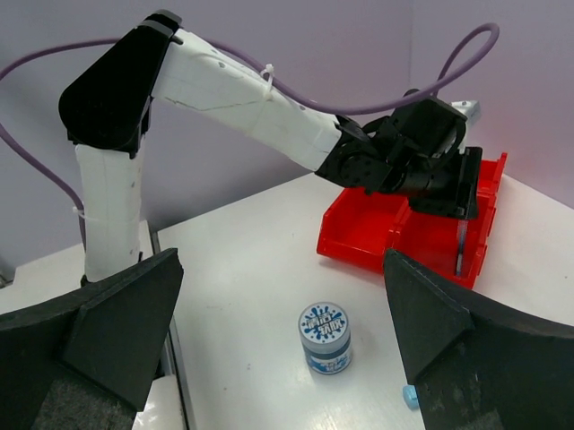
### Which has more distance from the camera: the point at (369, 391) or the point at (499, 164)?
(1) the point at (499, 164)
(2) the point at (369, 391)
1

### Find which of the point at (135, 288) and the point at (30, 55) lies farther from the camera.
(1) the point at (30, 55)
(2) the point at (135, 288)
1

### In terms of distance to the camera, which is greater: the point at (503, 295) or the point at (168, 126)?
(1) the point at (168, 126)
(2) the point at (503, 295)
1

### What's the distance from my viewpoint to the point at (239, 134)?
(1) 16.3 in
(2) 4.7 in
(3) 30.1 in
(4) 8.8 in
3

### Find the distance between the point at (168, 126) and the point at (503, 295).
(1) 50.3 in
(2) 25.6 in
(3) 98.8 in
2

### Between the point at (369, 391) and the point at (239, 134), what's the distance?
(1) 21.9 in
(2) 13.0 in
1

